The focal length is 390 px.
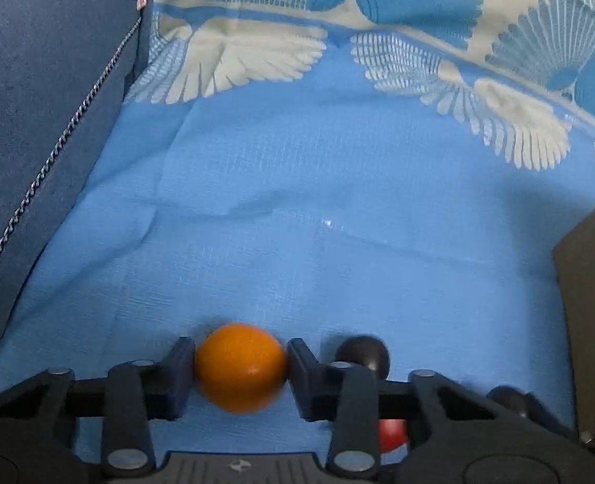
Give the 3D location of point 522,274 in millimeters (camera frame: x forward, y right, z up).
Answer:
(239, 160, -21)

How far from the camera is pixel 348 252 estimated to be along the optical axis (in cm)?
21.7

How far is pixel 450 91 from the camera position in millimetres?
338

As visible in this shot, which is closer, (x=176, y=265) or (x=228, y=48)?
(x=176, y=265)

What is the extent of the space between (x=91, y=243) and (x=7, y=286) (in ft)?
0.180

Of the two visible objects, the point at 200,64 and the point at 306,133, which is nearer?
the point at 306,133

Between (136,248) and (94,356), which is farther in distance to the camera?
(136,248)

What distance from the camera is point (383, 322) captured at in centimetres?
20.0

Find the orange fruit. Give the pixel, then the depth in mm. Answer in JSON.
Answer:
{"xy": [241, 367], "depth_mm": 126}

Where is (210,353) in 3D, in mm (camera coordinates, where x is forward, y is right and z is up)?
(131, -30, -39)

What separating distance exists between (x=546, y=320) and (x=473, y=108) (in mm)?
207

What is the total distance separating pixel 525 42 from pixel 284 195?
1.132ft

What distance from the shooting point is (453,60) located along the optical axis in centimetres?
36.1

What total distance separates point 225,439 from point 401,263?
0.136 meters

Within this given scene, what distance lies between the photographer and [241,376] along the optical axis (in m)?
0.125

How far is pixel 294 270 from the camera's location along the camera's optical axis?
205 mm

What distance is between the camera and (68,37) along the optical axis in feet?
0.573

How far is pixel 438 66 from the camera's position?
361 mm
